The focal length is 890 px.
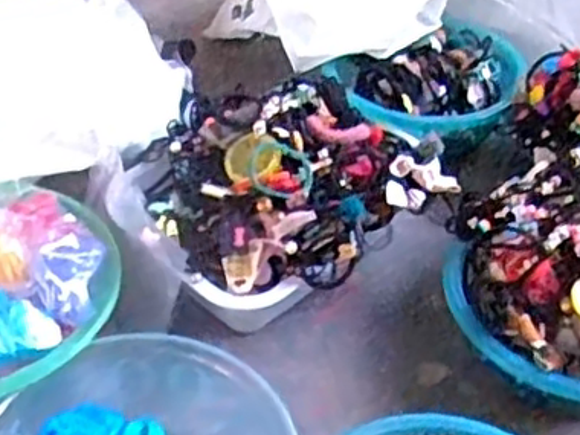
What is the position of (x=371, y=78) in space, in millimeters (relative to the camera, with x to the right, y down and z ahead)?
(91, -154, 986)

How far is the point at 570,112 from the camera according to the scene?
0.877 m

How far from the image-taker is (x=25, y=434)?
68.3cm

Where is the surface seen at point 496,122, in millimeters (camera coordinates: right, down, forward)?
(220, -101, 941)

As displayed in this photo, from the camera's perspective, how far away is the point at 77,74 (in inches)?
38.74

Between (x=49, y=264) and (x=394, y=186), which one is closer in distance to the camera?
(x=49, y=264)

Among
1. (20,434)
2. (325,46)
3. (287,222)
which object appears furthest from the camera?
(325,46)

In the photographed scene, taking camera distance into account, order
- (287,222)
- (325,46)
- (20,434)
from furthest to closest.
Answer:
1. (325,46)
2. (287,222)
3. (20,434)

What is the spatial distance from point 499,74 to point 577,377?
41.0 cm

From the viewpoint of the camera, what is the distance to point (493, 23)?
1.078 metres

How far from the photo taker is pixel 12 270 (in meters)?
0.707

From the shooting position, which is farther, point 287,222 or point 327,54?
point 327,54

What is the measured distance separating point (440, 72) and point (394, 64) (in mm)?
52

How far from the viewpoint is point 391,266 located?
82.0 centimetres

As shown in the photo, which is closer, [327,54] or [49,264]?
[49,264]

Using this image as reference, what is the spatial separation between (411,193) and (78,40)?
17.33 inches

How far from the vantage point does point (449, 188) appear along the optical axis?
0.810 metres

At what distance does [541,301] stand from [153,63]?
20.62 inches

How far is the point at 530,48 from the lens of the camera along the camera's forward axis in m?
1.068

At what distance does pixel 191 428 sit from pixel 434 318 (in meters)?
0.236

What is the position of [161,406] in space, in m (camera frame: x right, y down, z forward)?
(-0.105, 0.154, 0.736)

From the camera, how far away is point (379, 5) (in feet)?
3.320

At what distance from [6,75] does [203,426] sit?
0.453 m
